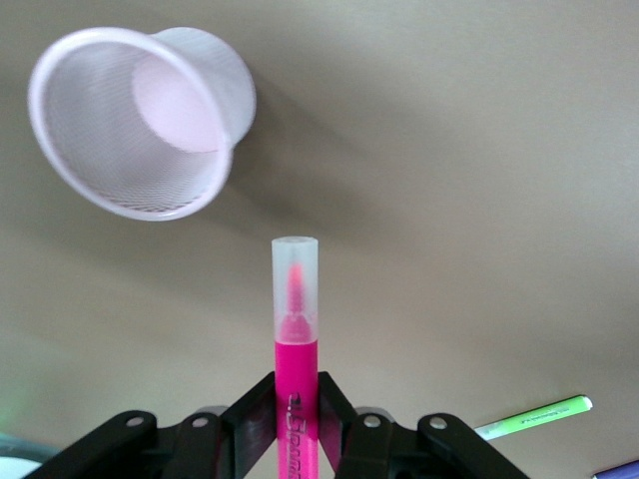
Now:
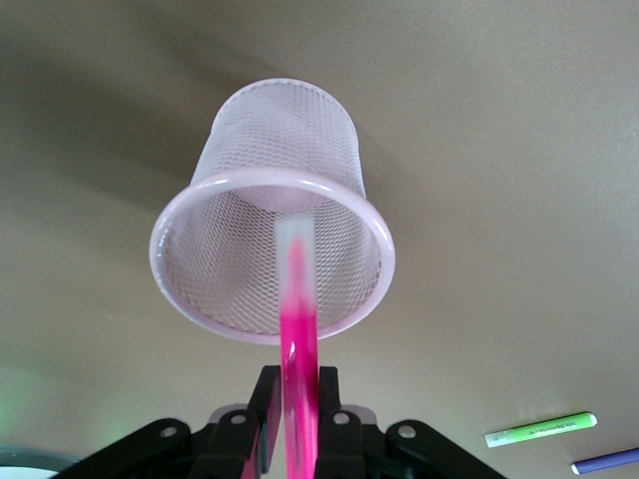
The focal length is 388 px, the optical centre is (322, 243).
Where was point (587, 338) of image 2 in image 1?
[542, 291]
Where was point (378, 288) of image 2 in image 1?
[223, 149]
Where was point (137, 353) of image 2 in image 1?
[106, 319]
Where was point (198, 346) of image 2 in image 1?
[159, 309]
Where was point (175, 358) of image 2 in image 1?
[140, 324]
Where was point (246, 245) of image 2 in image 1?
[156, 165]
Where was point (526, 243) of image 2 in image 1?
[436, 175]
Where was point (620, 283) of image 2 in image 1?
[550, 219]
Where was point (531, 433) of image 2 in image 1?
[523, 422]
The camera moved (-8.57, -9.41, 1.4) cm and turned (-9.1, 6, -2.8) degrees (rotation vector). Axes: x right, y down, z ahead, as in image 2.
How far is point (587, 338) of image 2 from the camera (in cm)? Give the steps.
Match in image 1: (542, 291)
Lens distortion: small
Without the rotation = (542, 291) rotated by (9.1, -6, 2.8) degrees = (489, 237)
Disparity in y = 237 - 338 = -101 px
Pixels from centre = 237 - 243 = -6 px
Depth = (focal length × move down - pixels from centre × move ahead) / disparity = (388 × (-9.41) - (-6) × 1.4) / (-101) = (-3651.08 - (-8.4)) / (-101) = -3642.68 / (-101) = 36.1 cm
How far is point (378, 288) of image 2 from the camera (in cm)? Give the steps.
Match in image 1: (223, 149)
Lens distortion: small
Without the rotation = (223, 149) rotated by (9.1, -6, 2.8) degrees = (178, 70)
Disparity in y = 70 - 288 = -218 px
Pixels from centre = 70 - 243 = -173 px
Depth = (focal length × move down - pixels from centre × move ahead) / disparity = (388 × (-9.41) - (-173) × 1.4) / (-218) = (-3651.08 - (-242.2)) / (-218) = -3408.88 / (-218) = 15.6 cm
